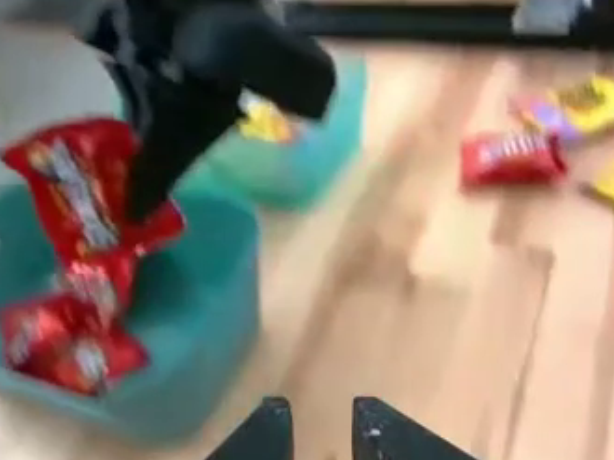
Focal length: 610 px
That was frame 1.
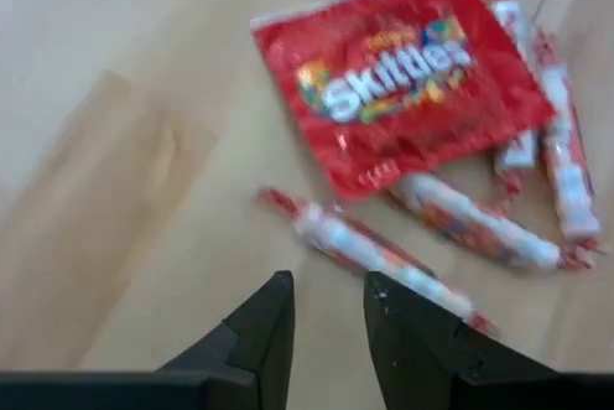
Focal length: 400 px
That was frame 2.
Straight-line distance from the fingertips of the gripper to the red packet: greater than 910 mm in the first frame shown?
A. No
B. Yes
A
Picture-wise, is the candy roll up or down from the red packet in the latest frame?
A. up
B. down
B
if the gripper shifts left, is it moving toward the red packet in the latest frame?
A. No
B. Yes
A
